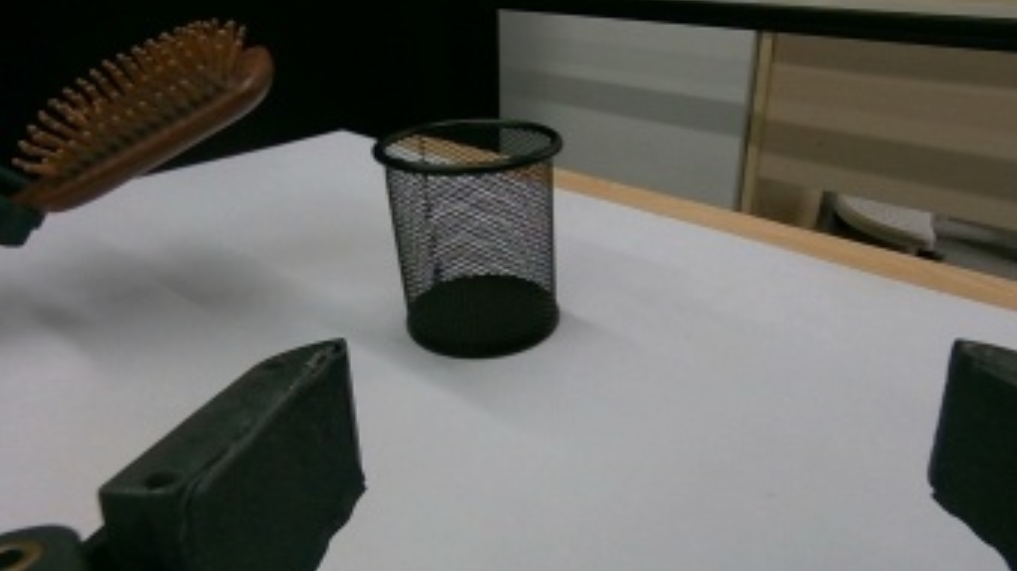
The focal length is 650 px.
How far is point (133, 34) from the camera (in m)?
1.206
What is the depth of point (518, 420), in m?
0.284
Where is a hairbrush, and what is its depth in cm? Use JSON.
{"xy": [169, 94], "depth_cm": 31.1}
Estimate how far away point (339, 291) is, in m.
0.385
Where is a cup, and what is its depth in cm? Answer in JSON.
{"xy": [465, 165], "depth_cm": 27.6}
